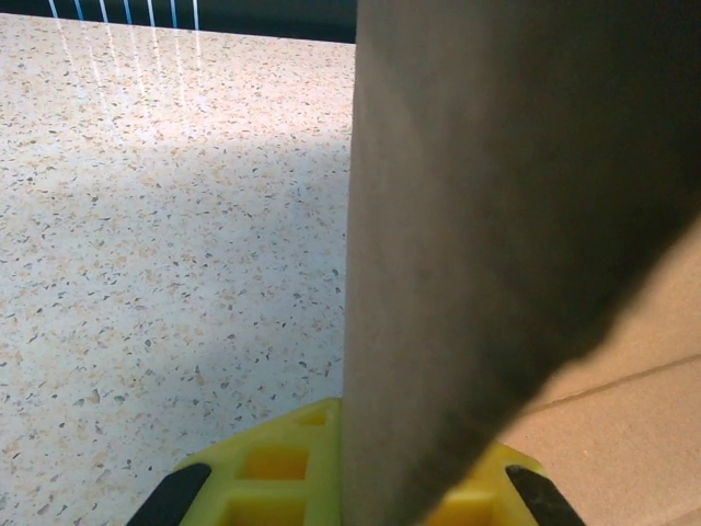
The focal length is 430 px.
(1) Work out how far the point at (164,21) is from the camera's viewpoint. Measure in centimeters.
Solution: 37.0 cm
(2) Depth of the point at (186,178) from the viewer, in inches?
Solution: 10.1 in
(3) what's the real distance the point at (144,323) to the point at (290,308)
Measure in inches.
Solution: 2.7 in
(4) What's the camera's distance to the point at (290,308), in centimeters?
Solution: 21.6 cm
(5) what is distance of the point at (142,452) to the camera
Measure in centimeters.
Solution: 16.3 cm
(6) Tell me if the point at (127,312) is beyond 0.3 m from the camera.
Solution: no
